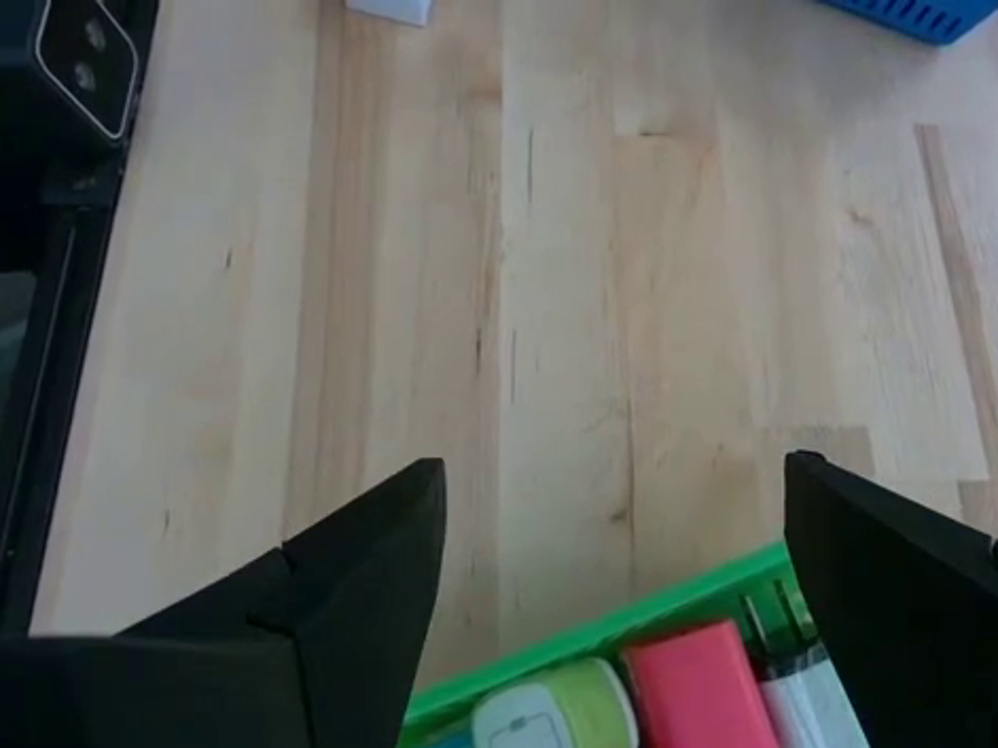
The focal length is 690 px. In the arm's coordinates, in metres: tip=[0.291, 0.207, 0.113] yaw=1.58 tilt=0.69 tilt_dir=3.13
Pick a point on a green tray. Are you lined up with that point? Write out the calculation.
Green tray: at (698, 602)
Where the gripper would land if lowered vertically: (588, 556)
Offset right in the picture ≈ 0.029 m
Offset up in the picture ≈ -0.015 m
Picture right, in the arm's axes = (cos(yaw), sin(yaw)) = (cos(1.58), sin(1.58)) = (-0.009, 1.000)
Picture up, in the arm's axes = (-sin(yaw), cos(yaw)) = (-1.000, -0.009)
Move = offset right × picture right + offset up × picture up = 0.029 × (-0.009, 1.000) + (-0.015) × (-1.000, -0.009) = (0.015, 0.029) m
Goal = tip + move = (0.291, 0.207) + (0.015, 0.029) = (0.306, 0.236) m
Distance to move = √(0.015² + 0.029²) = 0.033 m
Lined up (within 0.02 m)? 0.033 ≥ 0.02, so no
